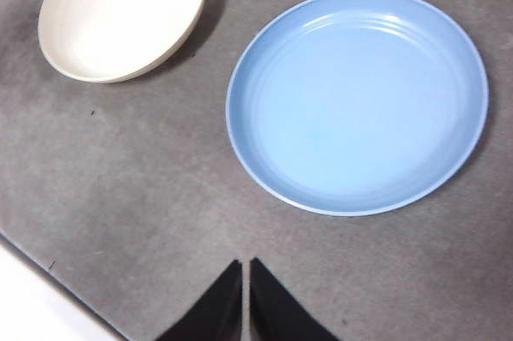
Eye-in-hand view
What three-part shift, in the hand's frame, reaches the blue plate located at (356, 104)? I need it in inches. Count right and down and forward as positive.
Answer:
3.7, -0.5, 8.8
